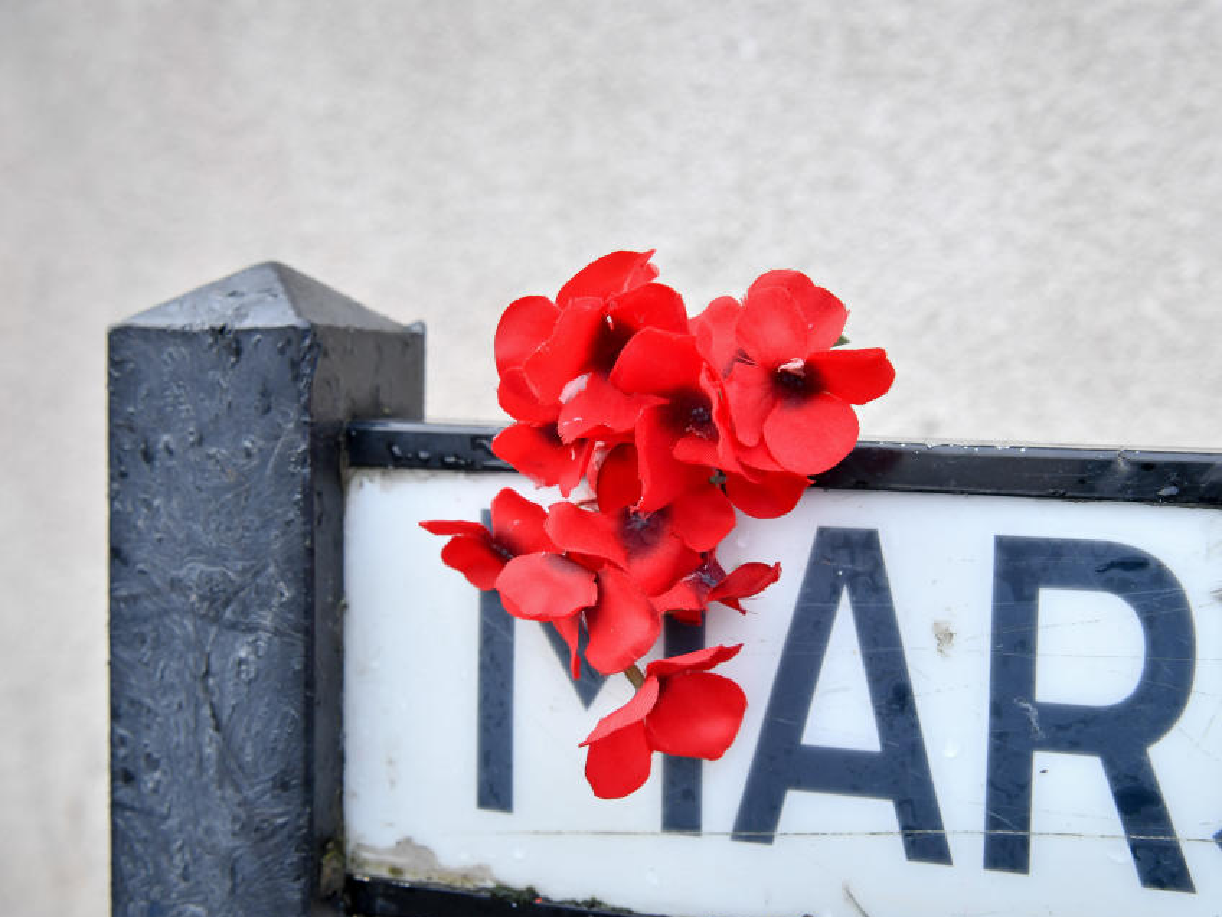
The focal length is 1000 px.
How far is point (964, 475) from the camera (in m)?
0.300
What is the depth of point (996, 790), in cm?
30.6
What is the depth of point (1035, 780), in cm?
30.3
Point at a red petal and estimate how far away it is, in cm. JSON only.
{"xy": [620, 623], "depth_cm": 27.8}
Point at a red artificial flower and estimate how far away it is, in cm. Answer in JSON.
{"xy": [799, 375], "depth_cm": 26.9}
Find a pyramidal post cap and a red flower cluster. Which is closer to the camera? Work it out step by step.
Pyramidal post cap: pixel (262, 306), depth ~ 33.9 cm
Red flower cluster: pixel (656, 476), depth ~ 26.6 cm
Comparison: 26.6 < 33.9
Closer: red flower cluster
